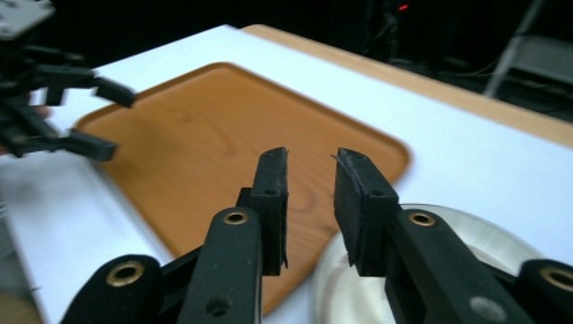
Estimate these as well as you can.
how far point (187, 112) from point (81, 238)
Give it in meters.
roughly 0.21 m

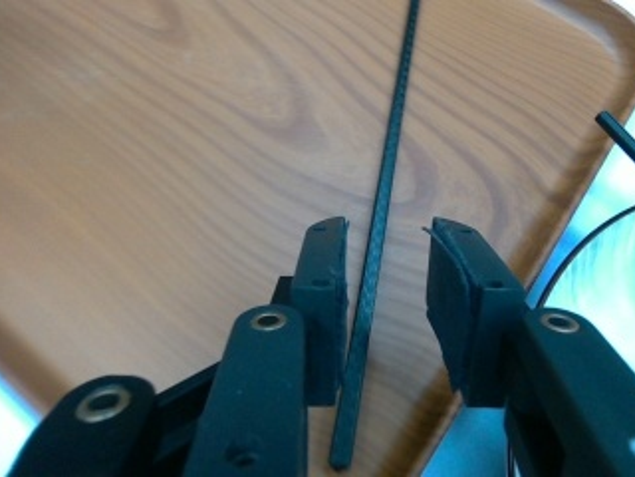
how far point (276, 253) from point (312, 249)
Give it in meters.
roughly 0.06 m

